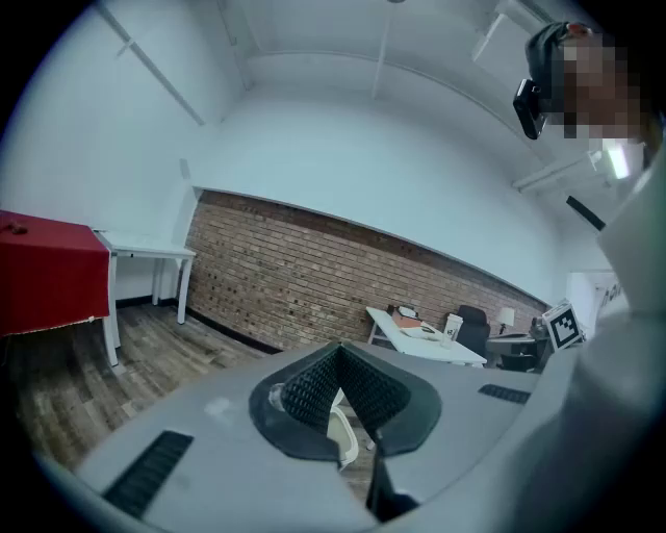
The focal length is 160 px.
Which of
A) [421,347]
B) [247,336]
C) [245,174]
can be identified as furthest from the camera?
[247,336]

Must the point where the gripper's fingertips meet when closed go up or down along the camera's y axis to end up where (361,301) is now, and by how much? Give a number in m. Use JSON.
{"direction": "down", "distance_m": 0.260}

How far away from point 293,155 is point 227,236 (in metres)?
1.032

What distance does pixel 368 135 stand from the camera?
1.280 m

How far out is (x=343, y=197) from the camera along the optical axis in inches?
50.39

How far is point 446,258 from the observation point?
1428 millimetres

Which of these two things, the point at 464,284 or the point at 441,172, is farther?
the point at 464,284

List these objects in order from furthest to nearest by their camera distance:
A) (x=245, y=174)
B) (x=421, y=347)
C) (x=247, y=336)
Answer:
(x=247, y=336), (x=245, y=174), (x=421, y=347)

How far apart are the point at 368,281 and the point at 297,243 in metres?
0.744

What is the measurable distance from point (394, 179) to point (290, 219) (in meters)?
1.030

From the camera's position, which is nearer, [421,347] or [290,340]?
[421,347]

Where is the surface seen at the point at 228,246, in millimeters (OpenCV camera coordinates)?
(-1084, -210, 1400)

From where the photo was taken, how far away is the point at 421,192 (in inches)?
50.66

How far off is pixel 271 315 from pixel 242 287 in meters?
0.389

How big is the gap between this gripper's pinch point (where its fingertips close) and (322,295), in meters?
1.317

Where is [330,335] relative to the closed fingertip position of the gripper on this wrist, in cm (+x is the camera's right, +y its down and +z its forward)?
(-6.3, 58.7, 128.8)

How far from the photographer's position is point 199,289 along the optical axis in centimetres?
138.6

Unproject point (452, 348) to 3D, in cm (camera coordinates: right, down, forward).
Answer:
(69.2, 48.7, 75.7)

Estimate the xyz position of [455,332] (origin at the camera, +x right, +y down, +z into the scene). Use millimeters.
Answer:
(656, 363, 713)

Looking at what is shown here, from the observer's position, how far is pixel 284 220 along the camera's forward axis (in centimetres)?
141.3

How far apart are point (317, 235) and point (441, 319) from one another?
1505 mm

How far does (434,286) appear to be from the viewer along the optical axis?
142.0 cm

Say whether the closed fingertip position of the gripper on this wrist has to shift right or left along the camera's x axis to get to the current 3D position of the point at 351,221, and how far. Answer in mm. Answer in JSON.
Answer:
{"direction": "right", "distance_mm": 119}

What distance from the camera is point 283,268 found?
4.605 ft

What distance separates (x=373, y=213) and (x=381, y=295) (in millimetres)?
730

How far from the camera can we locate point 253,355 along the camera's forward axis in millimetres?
1257
